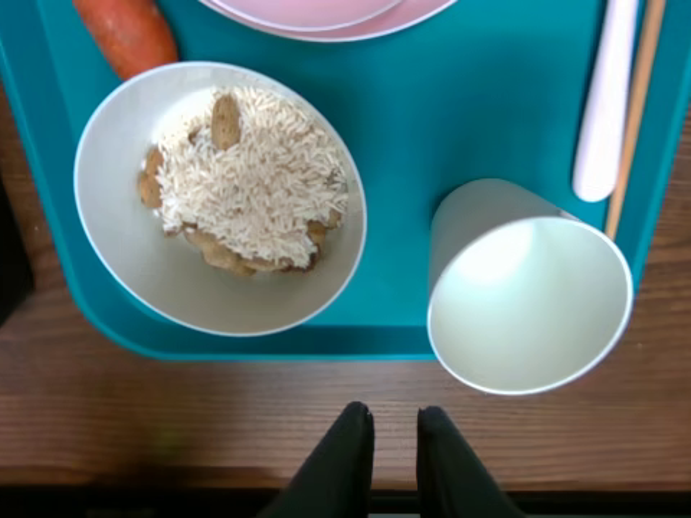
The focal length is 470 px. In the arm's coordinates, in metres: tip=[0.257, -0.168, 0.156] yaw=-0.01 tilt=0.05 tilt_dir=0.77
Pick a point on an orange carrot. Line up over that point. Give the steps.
Orange carrot: at (124, 22)
Going straight down, the gripper lands at: (382, 199)
Offset right in the picture ≈ -0.100 m
Offset up in the picture ≈ 0.080 m
Picture right, in the arm's axes = (cos(yaw), sin(yaw)) = (cos(-0.01), sin(-0.01)) = (1.000, -0.010)
Picture up, in the arm's axes = (-sin(yaw), cos(yaw)) = (0.010, 1.000)
Move = offset right × picture right + offset up × picture up = -0.100 × (1.000, -0.010) + 0.080 × (0.010, 1.000) = (-0.099, 0.081) m
New position = tip + move = (0.257, -0.168) + (-0.099, 0.081) = (0.158, -0.087) m
Distance to move = √((-0.099)² + 0.081²) = 0.128 m
Lined up to begin with (within 0.02 m)? 0.128 ≥ 0.02, so no
